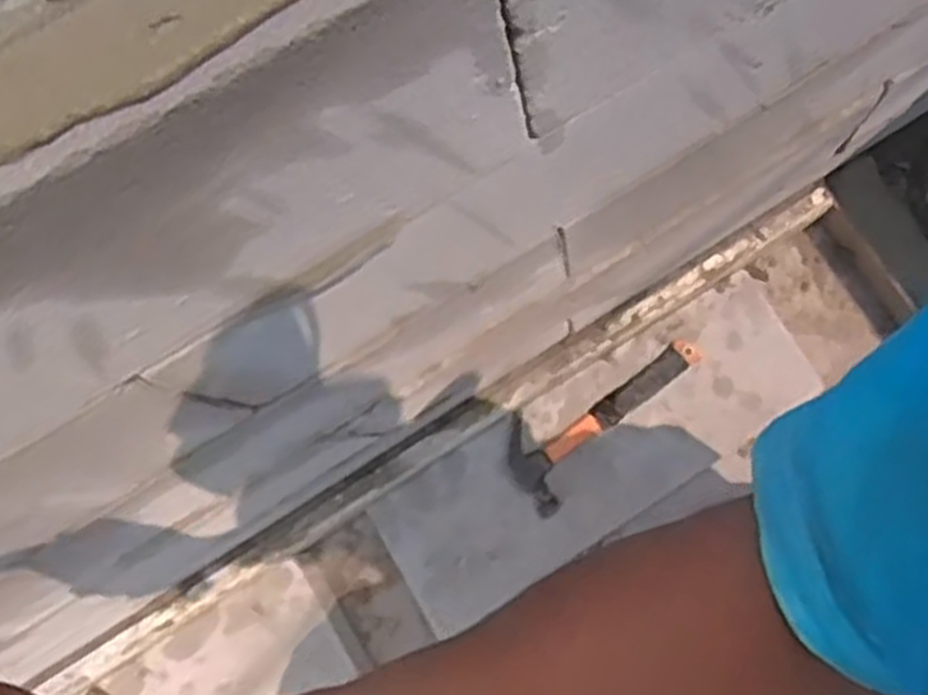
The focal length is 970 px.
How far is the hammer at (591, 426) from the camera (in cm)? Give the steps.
Edges: (695, 346), (536, 512)
Physical size parallel to the image plane ≈ 30.4 cm
Apparent size = √((695 − 536)² + (512 − 346)²) = 230 px
Depth = focal length × physical size ÷ apparent size = 970 × 30.4 ÷ 230 = 128.2 cm
